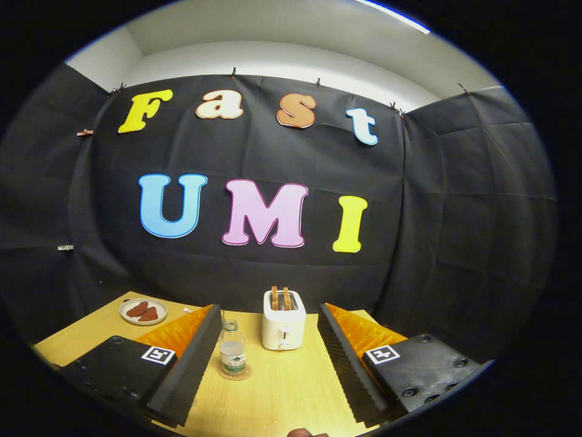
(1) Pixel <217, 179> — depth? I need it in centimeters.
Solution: about 79.1 centimeters
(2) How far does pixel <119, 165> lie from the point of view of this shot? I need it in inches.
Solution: about 27.1 inches
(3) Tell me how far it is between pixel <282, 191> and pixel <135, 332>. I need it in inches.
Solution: about 33.9 inches
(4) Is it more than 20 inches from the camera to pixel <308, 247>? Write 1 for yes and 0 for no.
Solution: 1
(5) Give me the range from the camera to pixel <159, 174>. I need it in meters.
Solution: about 0.734 meters
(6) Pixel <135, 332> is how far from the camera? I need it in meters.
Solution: about 0.396 meters
